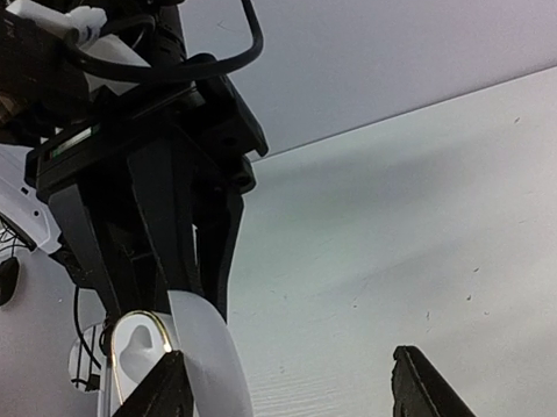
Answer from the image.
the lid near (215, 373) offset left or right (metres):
left: 0.020
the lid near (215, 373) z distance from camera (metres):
0.093
